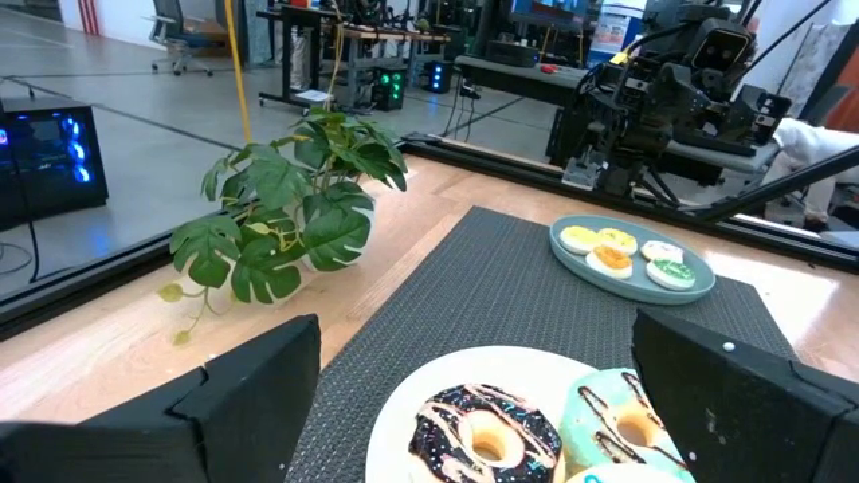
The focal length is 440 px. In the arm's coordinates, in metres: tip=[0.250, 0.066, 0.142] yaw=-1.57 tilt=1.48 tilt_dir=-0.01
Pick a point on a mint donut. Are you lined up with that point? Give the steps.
Mint donut: at (612, 430)
Where the gripper would land if lowered straight down: below the image
Gap right in the image: about 0.109 m
Gap up in the image: about 0.082 m
Image right, in the arm's axes = (cos(yaw), sin(yaw)) = (cos(-1.57), sin(-1.57)) = (0.001, -1.000)
Image up, in the arm's axes = (-sin(yaw), cos(yaw)) = (1.000, 0.001)
Move = gap right * image right + gap up * image up = 0.109 * (0.001, -1.000) + 0.082 * (1.000, 0.001) = (0.082, -0.109) m
New position = tip + move = (0.250, 0.066) + (0.082, -0.109) = (0.332, -0.043) m
Length of the move = sqrt(0.082^2 + (-0.109)^2) = 0.136 m
Lined up (within 0.02 m)? 0.136 >= 0.02, so no
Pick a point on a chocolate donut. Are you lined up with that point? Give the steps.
Chocolate donut: at (485, 440)
Where the gripper would land if lowered straight down: below the image
Gap right in the image: about 0.038 m
Gap up in the image: about 0.071 m
Image right, in the arm's axes = (cos(yaw), sin(yaw)) = (cos(-1.57), sin(-1.57)) = (0.001, -1.000)
Image up, in the arm's axes = (-sin(yaw), cos(yaw)) = (1.000, 0.001)
Move = gap right * image right + gap up * image up = 0.038 * (0.001, -1.000) + 0.071 * (1.000, 0.001) = (0.071, -0.038) m
New position = tip + move = (0.250, 0.066) + (0.071, -0.038) = (0.321, 0.028) m
Length of the move = sqrt(0.071^2 + (-0.038)^2) = 0.081 m
Lined up (within 0.02 m)? 0.081 >= 0.02, so no
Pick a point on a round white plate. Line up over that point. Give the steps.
Round white plate: at (532, 373)
Where the gripper would land if lowered straight down: below the image
Gap right in the image: about 0.078 m
Gap up in the image: about 0.136 m
Image right, in the arm's axes = (cos(yaw), sin(yaw)) = (cos(-1.57), sin(-1.57)) = (0.001, -1.000)
Image up, in the arm's axes = (-sin(yaw), cos(yaw)) = (1.000, 0.001)
Move = gap right * image right + gap up * image up = 0.078 * (0.001, -1.000) + 0.136 * (1.000, 0.001) = (0.136, -0.078) m
New position = tip + move = (0.250, 0.066) + (0.136, -0.078) = (0.386, -0.012) m
Length of the move = sqrt(0.136^2 + (-0.078)^2) = 0.157 m
Already lined up (within 0.02 m)? 0.157 >= 0.02, so no
